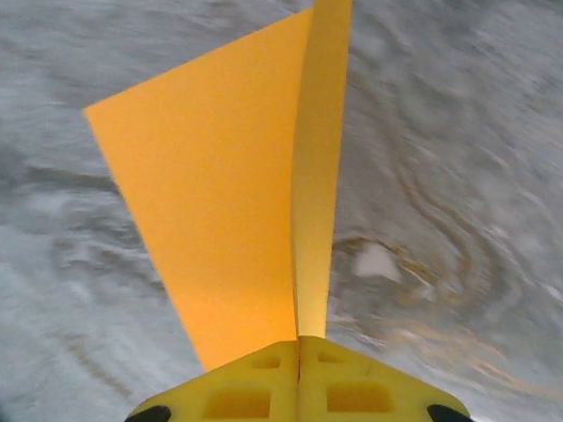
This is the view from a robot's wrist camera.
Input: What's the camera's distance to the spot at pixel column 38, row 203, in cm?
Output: 29.5 centimeters.
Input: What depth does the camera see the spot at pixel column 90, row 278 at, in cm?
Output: 28.1 centimeters.
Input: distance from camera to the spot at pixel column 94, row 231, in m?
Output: 0.277 meters.
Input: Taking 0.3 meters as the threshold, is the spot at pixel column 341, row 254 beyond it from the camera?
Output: No.
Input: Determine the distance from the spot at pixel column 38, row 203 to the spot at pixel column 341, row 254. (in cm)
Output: 21.9 centimeters.
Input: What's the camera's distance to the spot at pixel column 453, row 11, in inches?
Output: 7.2 inches.
